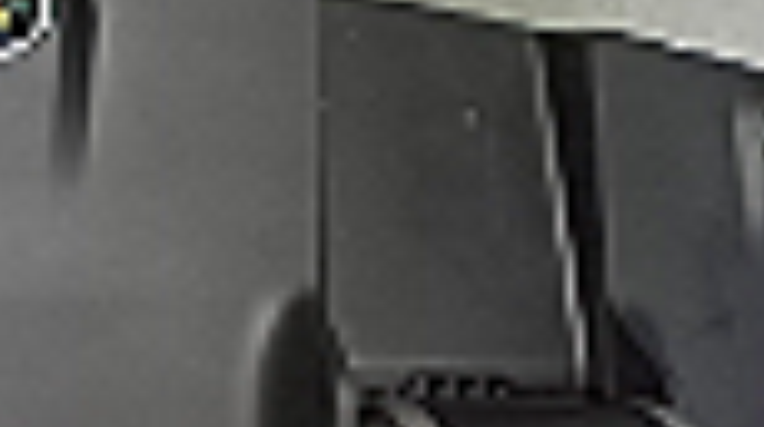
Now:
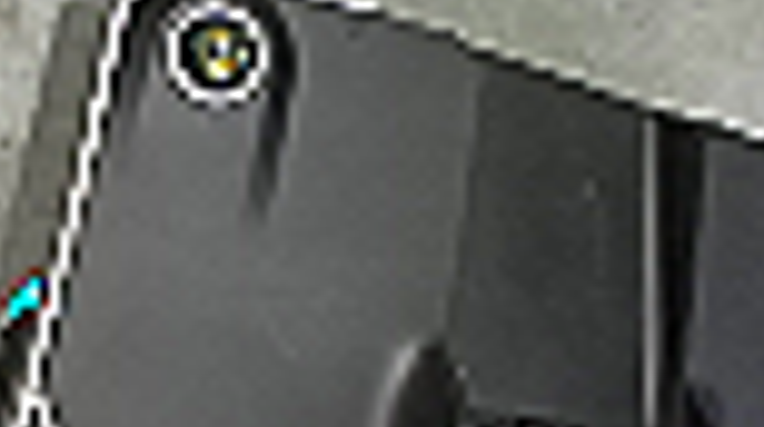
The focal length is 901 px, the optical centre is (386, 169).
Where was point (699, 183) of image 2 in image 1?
[589, 92]
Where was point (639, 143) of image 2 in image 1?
[522, 60]
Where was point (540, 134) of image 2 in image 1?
[408, 64]
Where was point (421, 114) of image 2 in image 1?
[252, 47]
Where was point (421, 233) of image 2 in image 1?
[270, 177]
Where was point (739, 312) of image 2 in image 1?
[657, 224]
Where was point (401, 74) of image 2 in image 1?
[222, 6]
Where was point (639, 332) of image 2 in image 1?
[553, 263]
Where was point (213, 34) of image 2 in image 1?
out of view
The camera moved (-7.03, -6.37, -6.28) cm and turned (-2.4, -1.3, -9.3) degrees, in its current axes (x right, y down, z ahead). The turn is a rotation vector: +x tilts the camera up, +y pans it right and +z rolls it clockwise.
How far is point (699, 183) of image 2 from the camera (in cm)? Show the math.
Match in image 1: (589, 92)
Lens distortion: small
With the camera's turn undone = (589, 92) rotated by (2.4, 1.3, 9.3) degrees = (624, 89)
Shift in y = 89 − 183 = -94 px
Pixels from centre = 89 − 169 = -80 px
Depth = (focal length × move down − pixels from centre × move ahead) / shift = (901 × (-6.37) − (-80) × (-6.28)) / (-94) = (-5739.37 − 502.4) / (-94) = -6241.77 / (-94) = 66.4 cm
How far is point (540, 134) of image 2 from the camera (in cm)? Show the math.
Match in image 1: (408, 64)
Lens distortion: small
With the camera's turn undone = (408, 64) rotated by (2.4, 1.3, 9.3) degrees = (448, 32)
Shift in y = 32 − 134 = -102 px
Pixels from centre = 32 − 169 = -137 px
Depth = (focal length × move down − pixels from centre × move ahead) / shift = (901 × (-6.37) − (-137) × (-6.28)) / (-102) = (-5739.37 − 860.36) / (-102) = -6599.73 / (-102) = 64.7 cm
